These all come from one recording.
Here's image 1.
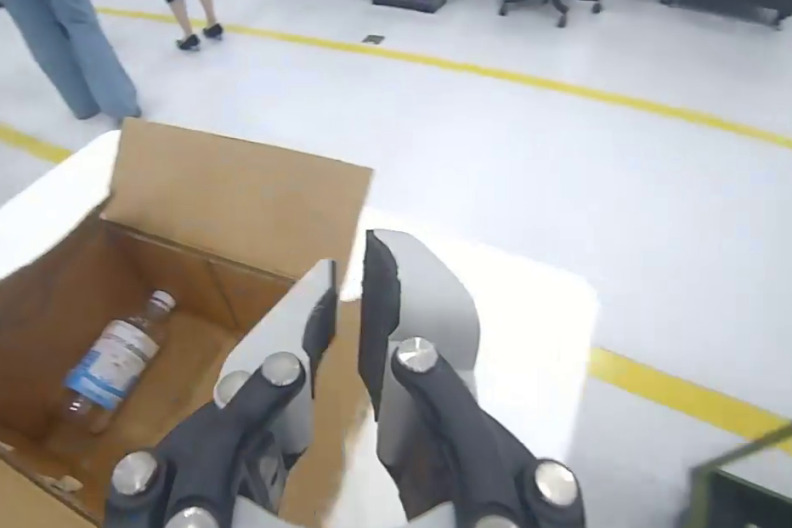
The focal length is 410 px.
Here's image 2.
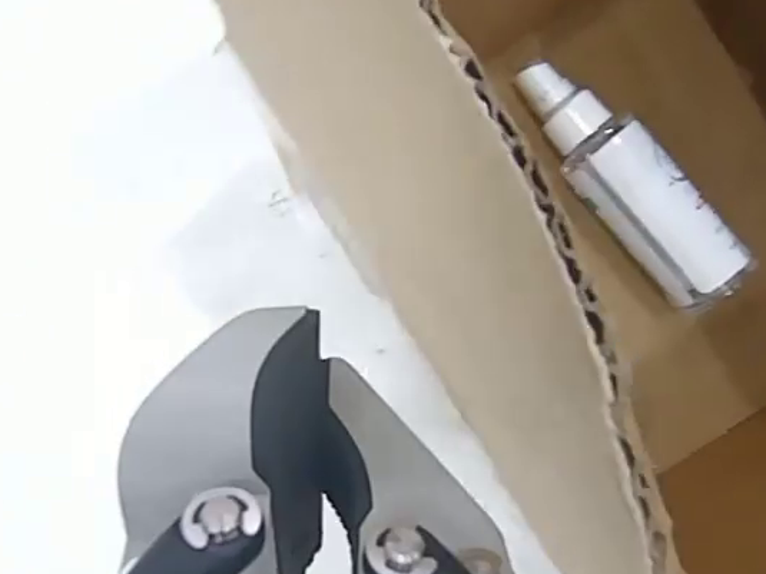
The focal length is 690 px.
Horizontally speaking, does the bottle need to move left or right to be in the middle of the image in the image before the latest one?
right

